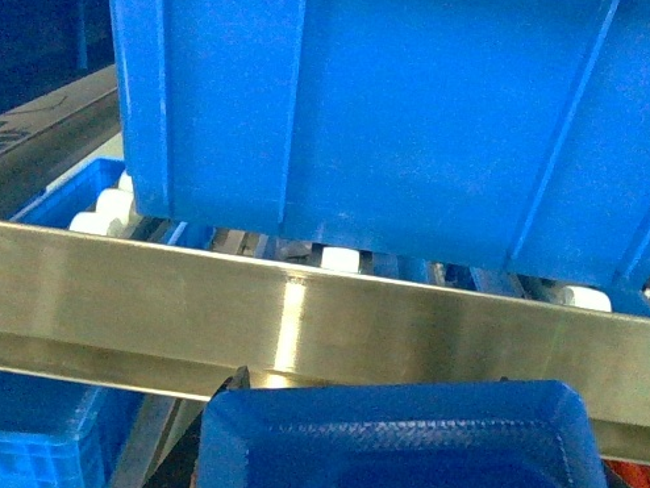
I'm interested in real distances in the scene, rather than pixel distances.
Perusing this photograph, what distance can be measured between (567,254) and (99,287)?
0.831ft

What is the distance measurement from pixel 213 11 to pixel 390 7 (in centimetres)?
8.2

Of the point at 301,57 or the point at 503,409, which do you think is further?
the point at 301,57

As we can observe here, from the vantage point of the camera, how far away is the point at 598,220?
29.5 cm

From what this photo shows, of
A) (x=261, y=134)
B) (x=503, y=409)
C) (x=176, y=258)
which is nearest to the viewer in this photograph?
(x=503, y=409)

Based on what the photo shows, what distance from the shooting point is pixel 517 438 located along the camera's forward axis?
6.2 centimetres

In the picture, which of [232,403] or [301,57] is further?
[301,57]

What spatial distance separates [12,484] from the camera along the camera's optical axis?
0.643 m

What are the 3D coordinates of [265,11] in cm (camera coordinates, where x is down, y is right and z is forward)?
(-10.8, -2.8, 25.5)

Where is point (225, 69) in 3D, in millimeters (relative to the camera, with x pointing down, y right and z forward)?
(-86, -49, 270)

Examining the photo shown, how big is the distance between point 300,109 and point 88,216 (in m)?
0.143

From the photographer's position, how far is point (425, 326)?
251 millimetres

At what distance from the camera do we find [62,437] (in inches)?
24.51

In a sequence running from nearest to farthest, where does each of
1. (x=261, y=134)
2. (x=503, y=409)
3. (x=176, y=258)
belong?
(x=503, y=409)
(x=176, y=258)
(x=261, y=134)

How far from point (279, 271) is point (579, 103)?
167 millimetres

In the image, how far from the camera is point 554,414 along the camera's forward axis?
0.063 m

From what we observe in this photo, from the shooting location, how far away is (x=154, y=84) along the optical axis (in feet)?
0.905

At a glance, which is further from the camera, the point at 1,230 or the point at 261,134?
the point at 261,134

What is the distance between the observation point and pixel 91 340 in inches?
10.44

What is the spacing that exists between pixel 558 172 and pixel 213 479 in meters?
0.269

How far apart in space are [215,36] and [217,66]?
0.014m

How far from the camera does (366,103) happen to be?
0.892 feet

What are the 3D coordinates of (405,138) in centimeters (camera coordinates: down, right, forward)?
(-5.4, 4.2, 28.0)
